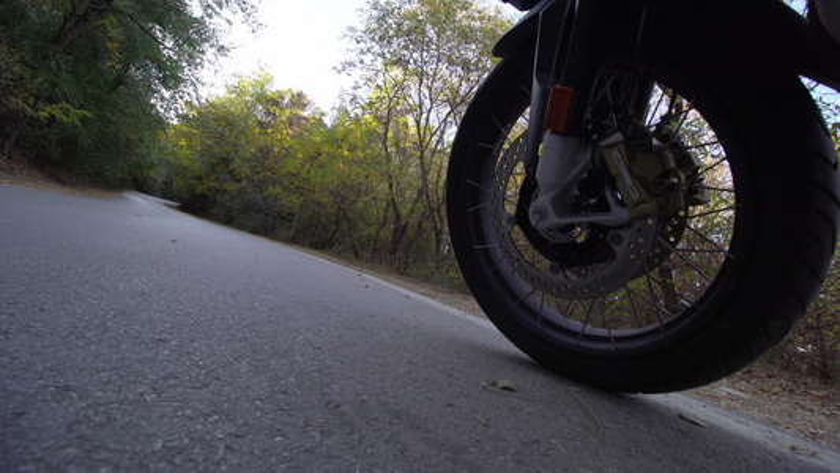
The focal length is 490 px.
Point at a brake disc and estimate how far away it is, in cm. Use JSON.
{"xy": [552, 270], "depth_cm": 82.6}
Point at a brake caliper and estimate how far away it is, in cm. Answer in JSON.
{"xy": [654, 171], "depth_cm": 71.1}
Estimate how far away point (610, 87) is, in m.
0.81
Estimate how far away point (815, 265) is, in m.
0.61
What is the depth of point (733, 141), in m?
0.65
